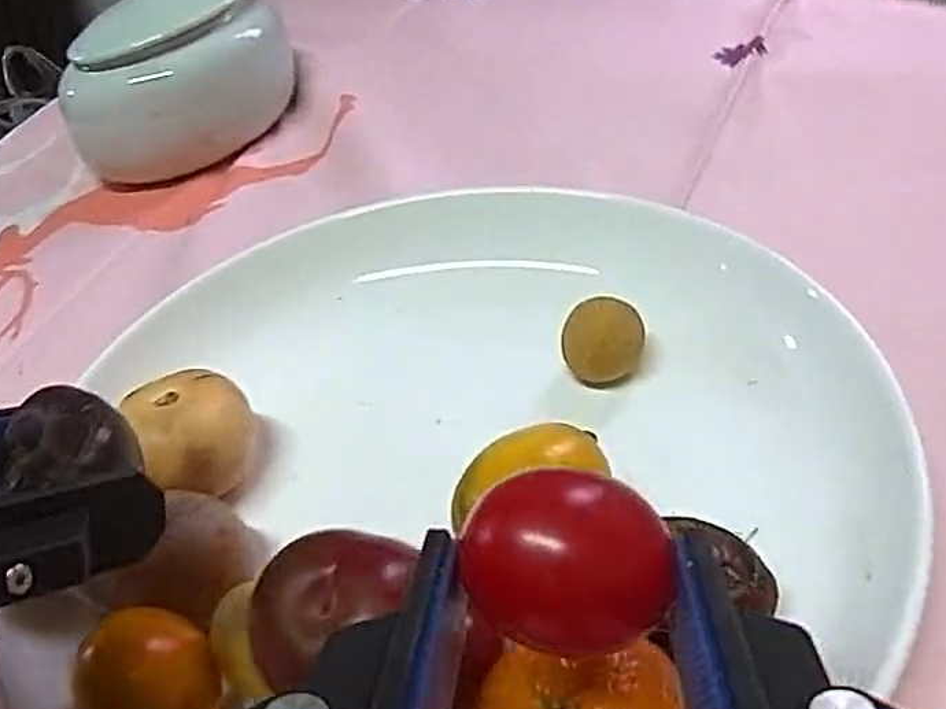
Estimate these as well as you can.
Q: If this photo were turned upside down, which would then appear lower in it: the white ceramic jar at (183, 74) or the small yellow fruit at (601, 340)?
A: the white ceramic jar
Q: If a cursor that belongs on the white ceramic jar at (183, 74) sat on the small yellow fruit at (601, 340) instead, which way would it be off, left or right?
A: right
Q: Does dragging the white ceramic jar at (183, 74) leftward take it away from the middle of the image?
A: yes
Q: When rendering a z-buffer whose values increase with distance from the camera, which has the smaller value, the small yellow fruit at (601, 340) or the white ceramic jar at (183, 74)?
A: the small yellow fruit
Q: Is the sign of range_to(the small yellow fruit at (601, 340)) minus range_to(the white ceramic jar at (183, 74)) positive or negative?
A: negative
